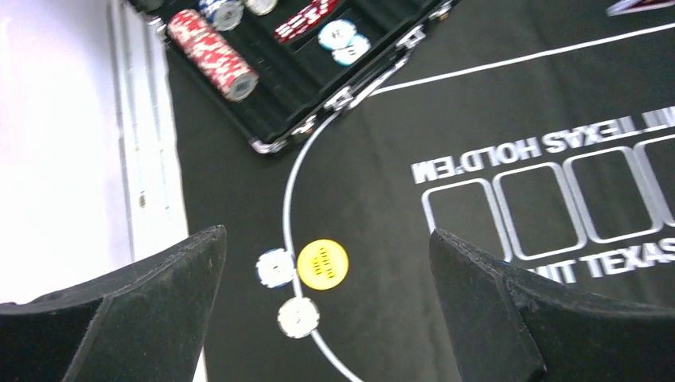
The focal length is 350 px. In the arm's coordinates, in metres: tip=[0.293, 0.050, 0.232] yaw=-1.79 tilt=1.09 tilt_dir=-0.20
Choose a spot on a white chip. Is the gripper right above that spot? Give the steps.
White chip: at (298, 310)
Going straight down, the gripper lands at: (337, 254)
Offset right in the picture ≈ -0.040 m
Offset up in the picture ≈ -0.056 m
Picture right, in the arm's axes = (cos(yaw), sin(yaw)) = (cos(-1.79), sin(-1.79)) = (-0.217, -0.976)
Picture up, in the arm's axes = (-sin(yaw), cos(yaw)) = (0.976, -0.217)
Move = offset right · picture right + offset up · picture up = -0.040 · (-0.217, -0.976) + (-0.056) · (0.976, -0.217) = (-0.046, 0.051) m
Target = tip + move = (0.293, 0.050) + (-0.046, 0.051) = (0.247, 0.101) m
Distance to move = √((-0.046)² + 0.051²) = 0.069 m
Lined up (within 0.02 m)? 0.069 ≥ 0.02, so no
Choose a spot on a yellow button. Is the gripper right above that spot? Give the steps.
Yellow button: at (321, 258)
Going straight down, the gripper lands at: (337, 254)
Offset right in the picture ≈ -0.016 m
Offset up in the picture ≈ -0.003 m
Picture right, in the arm's axes = (cos(yaw), sin(yaw)) = (cos(-1.79), sin(-1.79)) = (-0.217, -0.976)
Picture up, in the arm's axes = (-sin(yaw), cos(yaw)) = (0.976, -0.217)
Move = offset right · picture right + offset up · picture up = -0.016 · (-0.217, -0.976) + (-0.003) · (0.976, -0.217) = (0.001, 0.016) m
Target = tip + move = (0.293, 0.050) + (0.001, 0.016) = (0.294, 0.066) m
Distance to move = √(0.001² + 0.016²) = 0.016 m
Lined up (within 0.02 m)? 0.016 < 0.02, so yes
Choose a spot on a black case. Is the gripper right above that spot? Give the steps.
Black case: at (310, 87)
Going straight down, the gripper lands at: (337, 254)
Offset right in the picture ≈ -0.028 m
Offset up in the picture ≈ 0.179 m
Picture right, in the arm's axes = (cos(yaw), sin(yaw)) = (cos(-1.79), sin(-1.79)) = (-0.217, -0.976)
Picture up, in the arm's axes = (-sin(yaw), cos(yaw)) = (0.976, -0.217)
Move = offset right · picture right + offset up · picture up = -0.028 · (-0.217, -0.976) + 0.179 · (0.976, -0.217) = (0.181, -0.012) m
Target = tip + move = (0.293, 0.050) + (0.181, -0.012) = (0.474, 0.038) m
Distance to move = √(0.181² + (-0.012)²) = 0.181 m
Lined up (within 0.02 m)? 0.181 ≥ 0.02, so no
